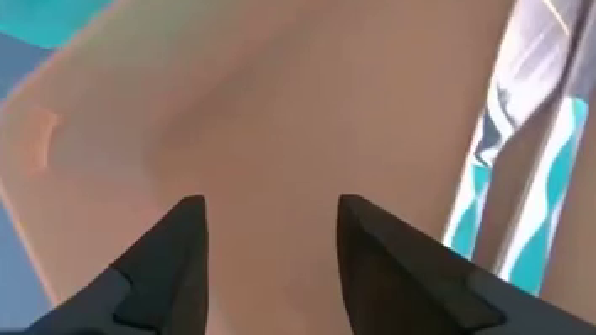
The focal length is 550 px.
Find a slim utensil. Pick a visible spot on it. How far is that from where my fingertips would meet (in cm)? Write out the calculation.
Where the fingertips would meet: at (273, 226), depth ≈ 10.9 cm
Slim utensil: at (537, 37), depth ≈ 16.7 cm
Ahead = object depth − fingertip depth = 16.7 − 10.9 = 5.8 cm
Right of the fingertips ≈ 8.6 cm
Down from the fingertips ≈ -4.8 cm
Total distance = √(ahead² + right² + down²) = √(5.8² + 8.6² + (-4.8)²) = 11.4 cm
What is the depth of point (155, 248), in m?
0.079
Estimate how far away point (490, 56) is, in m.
0.173
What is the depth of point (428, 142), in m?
0.178
